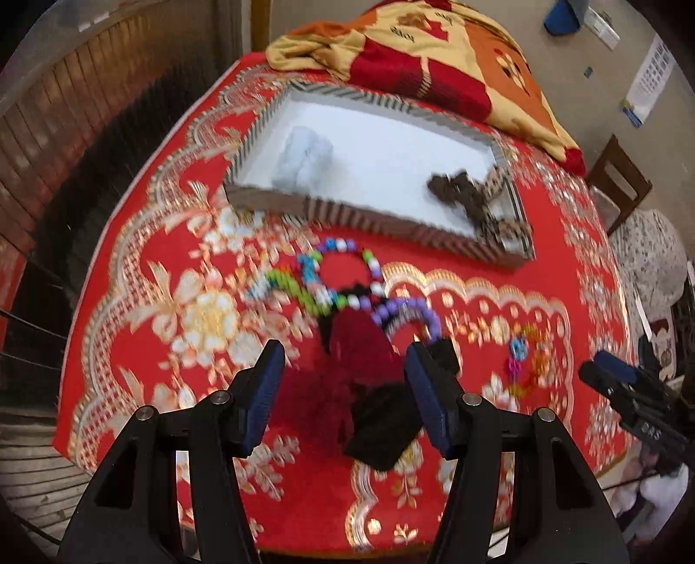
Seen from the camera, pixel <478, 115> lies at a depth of 0.390 m.
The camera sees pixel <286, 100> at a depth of 0.308 m.
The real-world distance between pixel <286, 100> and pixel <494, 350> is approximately 0.407 m.
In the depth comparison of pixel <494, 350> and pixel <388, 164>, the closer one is pixel <494, 350>.
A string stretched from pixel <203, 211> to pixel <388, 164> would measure 0.215 m.
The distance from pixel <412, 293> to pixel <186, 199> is 0.249 m.
